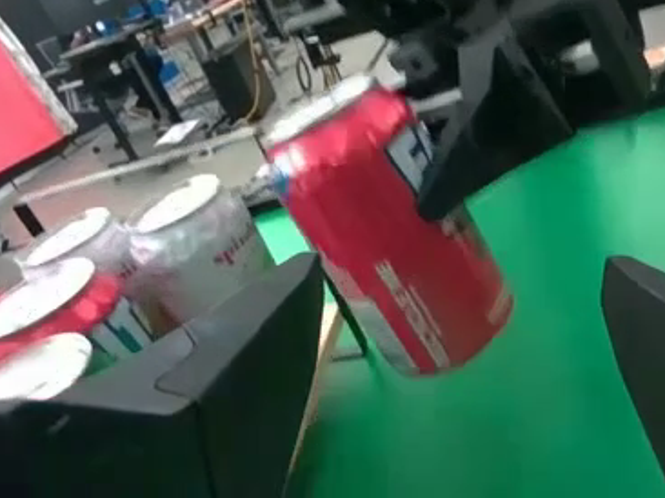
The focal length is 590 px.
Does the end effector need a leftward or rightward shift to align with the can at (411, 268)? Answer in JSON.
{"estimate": "left"}

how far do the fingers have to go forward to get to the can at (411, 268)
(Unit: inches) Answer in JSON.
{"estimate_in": 4.1}

